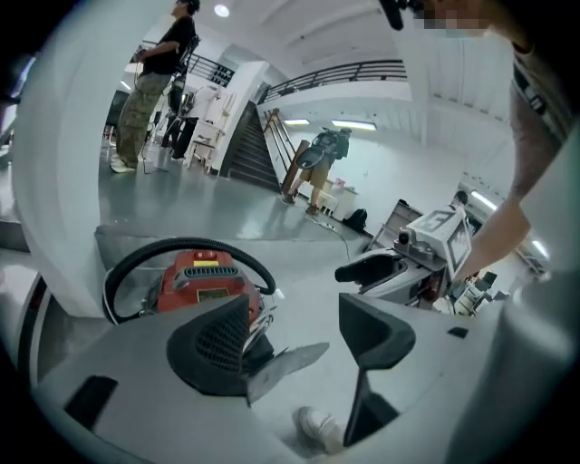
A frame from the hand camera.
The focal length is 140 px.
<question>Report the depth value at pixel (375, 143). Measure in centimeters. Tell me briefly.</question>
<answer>Measured from the camera, pixel (375, 143) is 264.4 cm away.</answer>
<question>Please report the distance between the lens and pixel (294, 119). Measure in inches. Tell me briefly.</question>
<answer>The camera sees pixel (294, 119) at a depth of 149.6 in.</answer>
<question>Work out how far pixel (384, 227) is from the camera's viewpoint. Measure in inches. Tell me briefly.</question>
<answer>Pixel (384, 227) appears at a camera distance of 89.3 in.</answer>
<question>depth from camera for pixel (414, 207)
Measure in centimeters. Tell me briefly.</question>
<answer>The depth of pixel (414, 207) is 211.3 cm.</answer>
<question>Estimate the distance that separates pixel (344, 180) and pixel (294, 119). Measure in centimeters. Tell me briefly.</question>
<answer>The real-world distance between pixel (344, 180) and pixel (294, 119) is approximately 281.5 cm.</answer>
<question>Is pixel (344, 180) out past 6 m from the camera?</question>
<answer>No</answer>
